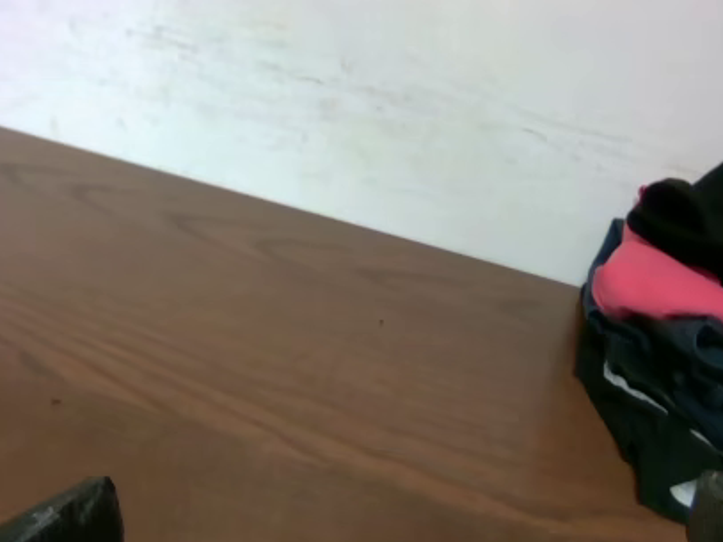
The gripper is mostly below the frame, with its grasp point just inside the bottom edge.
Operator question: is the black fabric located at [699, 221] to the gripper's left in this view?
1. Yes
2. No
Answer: 2.
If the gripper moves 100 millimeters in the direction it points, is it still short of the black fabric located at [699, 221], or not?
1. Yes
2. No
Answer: 1.
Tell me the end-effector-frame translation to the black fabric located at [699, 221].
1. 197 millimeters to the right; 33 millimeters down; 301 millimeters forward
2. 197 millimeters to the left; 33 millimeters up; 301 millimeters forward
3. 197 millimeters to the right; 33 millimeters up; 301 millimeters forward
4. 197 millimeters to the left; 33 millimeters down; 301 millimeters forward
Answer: 1.
